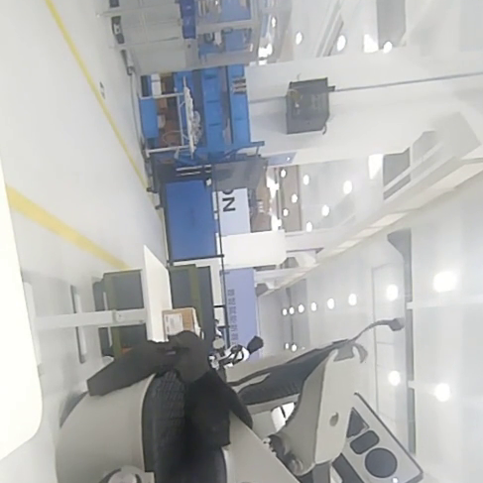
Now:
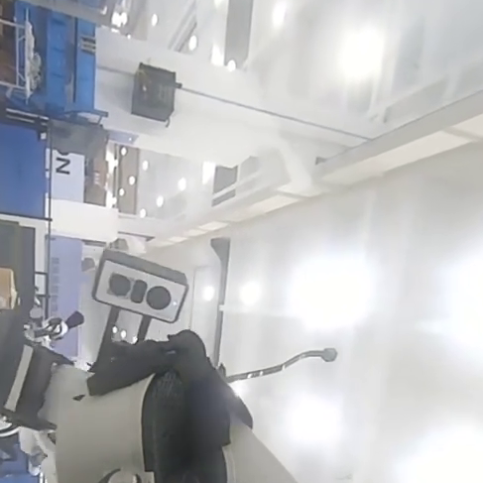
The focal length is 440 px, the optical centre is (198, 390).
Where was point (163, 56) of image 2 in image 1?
[312, 66]
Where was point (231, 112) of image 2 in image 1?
[394, 95]
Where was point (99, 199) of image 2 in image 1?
[265, 225]
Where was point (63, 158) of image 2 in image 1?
[228, 197]
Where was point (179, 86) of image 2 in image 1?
[332, 90]
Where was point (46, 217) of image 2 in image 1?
[218, 254]
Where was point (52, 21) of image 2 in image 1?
[205, 78]
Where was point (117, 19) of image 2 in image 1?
[263, 52]
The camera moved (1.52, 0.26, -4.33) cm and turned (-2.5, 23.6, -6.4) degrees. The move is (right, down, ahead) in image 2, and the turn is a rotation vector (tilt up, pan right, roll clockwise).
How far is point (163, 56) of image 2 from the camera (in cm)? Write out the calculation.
In image 1: (312, 66)
Lens distortion: small
With the camera's turn undone = (312, 66) rotated by (2.5, -23.6, 6.4) degrees = (165, 53)
Disparity in y = 53 - 56 = -3 px, too small to triangulate
Depth ≈ 513.8 cm
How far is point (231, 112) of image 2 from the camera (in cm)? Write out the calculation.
In image 1: (394, 95)
Lens distortion: small
With the camera's turn undone = (394, 95) rotated by (2.5, -23.6, 6.4) degrees = (233, 111)
Disparity in x = 233 - 231 = 2 px, too small to triangulate
Depth ≈ 539.9 cm
